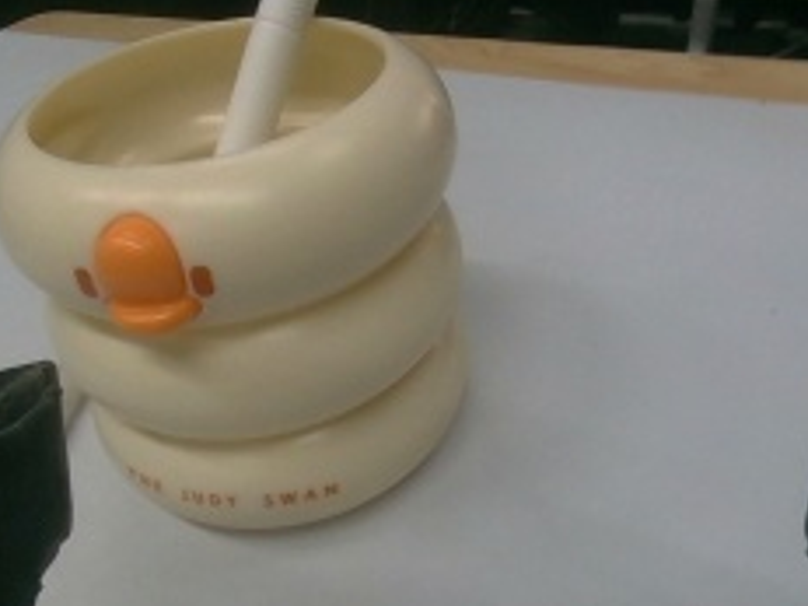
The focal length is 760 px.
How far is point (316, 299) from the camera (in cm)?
14.8
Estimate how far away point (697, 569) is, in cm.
17.2
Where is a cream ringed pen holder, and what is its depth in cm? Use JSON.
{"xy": [243, 271], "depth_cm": 13.5}
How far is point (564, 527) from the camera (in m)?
0.18
